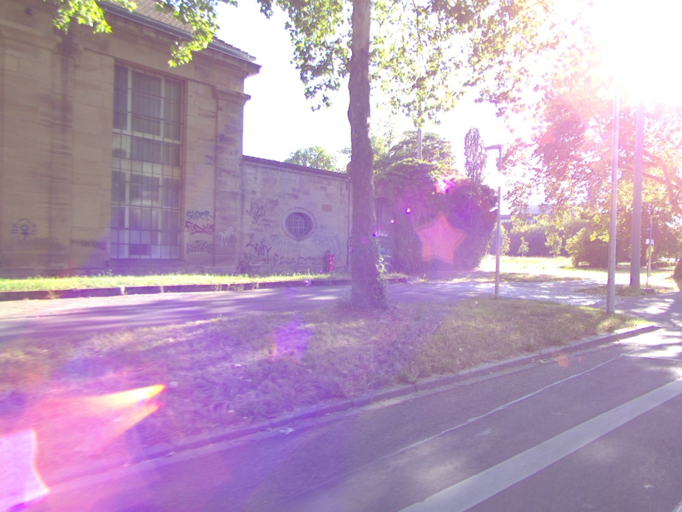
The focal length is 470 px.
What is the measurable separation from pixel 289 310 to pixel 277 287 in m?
4.82

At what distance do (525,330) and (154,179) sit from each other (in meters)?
12.8

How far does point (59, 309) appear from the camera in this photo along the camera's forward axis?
30.5 feet

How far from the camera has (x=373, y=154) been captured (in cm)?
930

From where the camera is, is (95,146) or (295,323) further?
(95,146)

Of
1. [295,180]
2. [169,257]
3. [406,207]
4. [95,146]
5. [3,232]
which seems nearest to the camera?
[3,232]

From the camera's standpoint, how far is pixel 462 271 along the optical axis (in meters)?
25.9

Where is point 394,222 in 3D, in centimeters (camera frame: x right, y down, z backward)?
(290, -175, -2528)

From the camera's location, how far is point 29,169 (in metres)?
13.0

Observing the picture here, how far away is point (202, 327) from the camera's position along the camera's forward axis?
7.46 metres

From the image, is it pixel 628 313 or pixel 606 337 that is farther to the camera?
pixel 628 313

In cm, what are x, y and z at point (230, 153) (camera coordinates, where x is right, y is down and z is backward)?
(-419, -373, -1758)

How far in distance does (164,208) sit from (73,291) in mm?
5972

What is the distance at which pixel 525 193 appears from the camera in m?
33.4

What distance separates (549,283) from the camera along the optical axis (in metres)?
21.2

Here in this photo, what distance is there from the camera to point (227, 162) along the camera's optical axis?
17.5 m

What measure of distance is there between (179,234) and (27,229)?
4.80 m

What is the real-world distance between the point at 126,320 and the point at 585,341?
8505 mm

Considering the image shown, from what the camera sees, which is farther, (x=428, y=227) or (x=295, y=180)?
(x=428, y=227)

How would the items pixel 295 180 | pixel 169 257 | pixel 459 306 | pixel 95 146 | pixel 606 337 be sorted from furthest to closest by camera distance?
1. pixel 295 180
2. pixel 169 257
3. pixel 95 146
4. pixel 459 306
5. pixel 606 337

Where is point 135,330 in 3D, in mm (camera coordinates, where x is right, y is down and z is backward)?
(-3219, 1133, -7275)

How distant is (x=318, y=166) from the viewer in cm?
2060

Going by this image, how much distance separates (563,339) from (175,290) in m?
9.50
